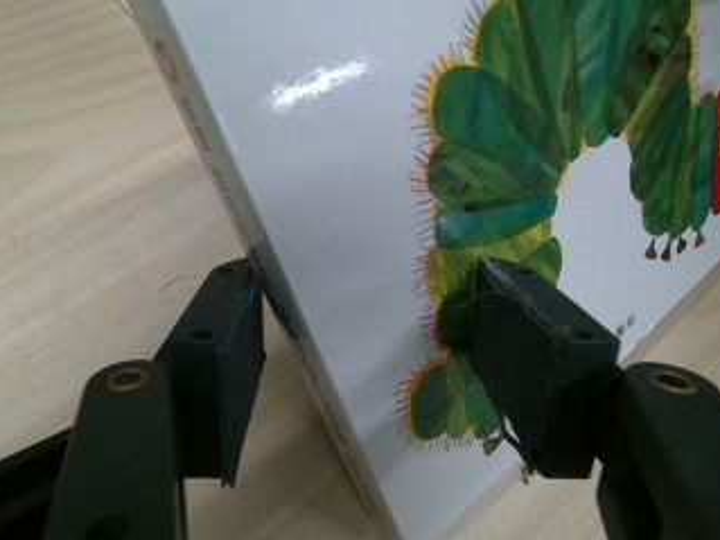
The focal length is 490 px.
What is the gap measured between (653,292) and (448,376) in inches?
3.69

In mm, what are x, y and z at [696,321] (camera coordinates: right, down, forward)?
(126, 20, 191)

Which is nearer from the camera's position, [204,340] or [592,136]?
[204,340]

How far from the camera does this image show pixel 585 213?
11.2 centimetres

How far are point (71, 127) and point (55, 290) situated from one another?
59 millimetres

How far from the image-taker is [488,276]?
0.090 meters

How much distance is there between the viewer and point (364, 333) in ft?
0.272

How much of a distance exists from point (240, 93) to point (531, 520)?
14.0cm

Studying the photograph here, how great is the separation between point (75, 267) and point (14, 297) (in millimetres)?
17

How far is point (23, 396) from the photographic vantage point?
0.122 m

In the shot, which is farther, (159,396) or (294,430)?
(294,430)

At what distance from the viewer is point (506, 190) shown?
0.095 metres

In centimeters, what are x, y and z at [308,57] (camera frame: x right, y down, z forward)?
(-0.7, -3.0, 6.9)

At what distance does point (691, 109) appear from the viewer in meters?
0.138

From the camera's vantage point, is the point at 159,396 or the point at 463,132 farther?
the point at 463,132

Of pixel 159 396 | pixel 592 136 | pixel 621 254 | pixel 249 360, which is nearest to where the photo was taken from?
pixel 159 396

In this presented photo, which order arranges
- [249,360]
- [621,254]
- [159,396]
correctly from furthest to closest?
[621,254]
[249,360]
[159,396]

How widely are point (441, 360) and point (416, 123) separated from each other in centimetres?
4.4

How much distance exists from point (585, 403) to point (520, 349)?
1.3cm

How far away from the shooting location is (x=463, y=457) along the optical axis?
104 mm

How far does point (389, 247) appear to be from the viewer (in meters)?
0.082

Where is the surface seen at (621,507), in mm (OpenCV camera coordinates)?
(33, 30, 64)

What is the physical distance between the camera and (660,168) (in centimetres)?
13.3
